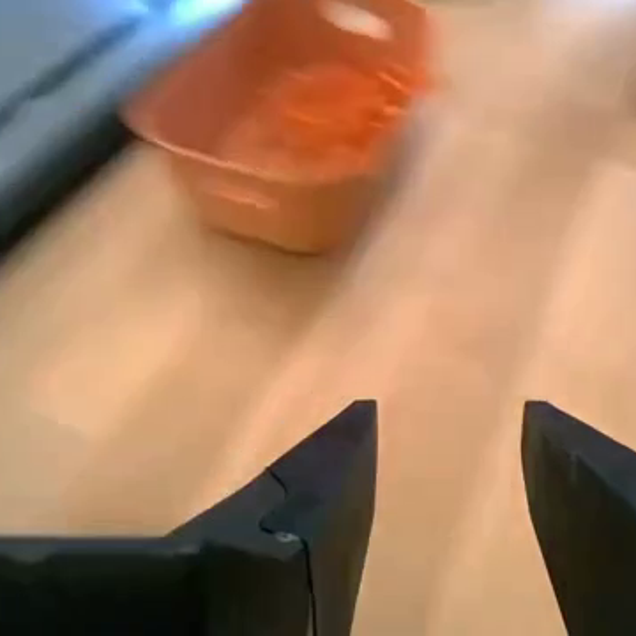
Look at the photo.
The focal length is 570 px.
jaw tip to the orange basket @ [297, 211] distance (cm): 16.0
